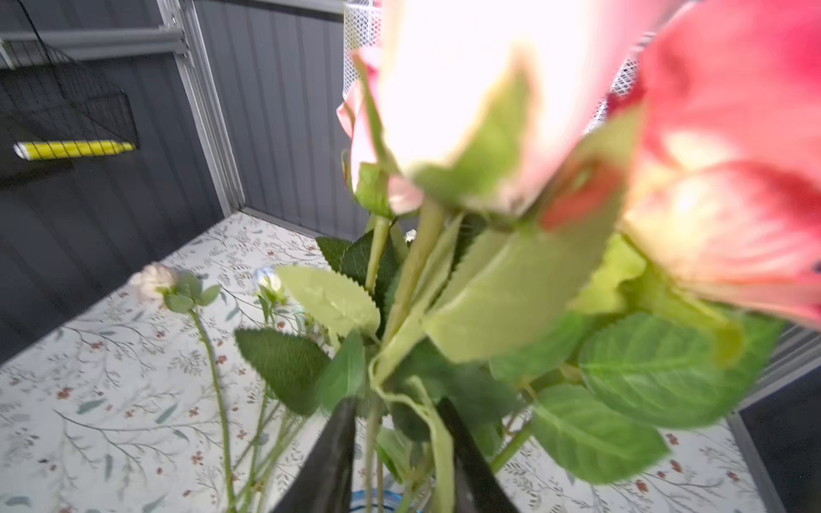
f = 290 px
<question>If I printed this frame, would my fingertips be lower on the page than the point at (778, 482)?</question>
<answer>no</answer>
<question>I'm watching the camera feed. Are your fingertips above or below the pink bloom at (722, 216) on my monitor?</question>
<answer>below</answer>
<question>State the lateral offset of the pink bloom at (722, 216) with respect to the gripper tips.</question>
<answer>right: 6.2 centimetres</answer>
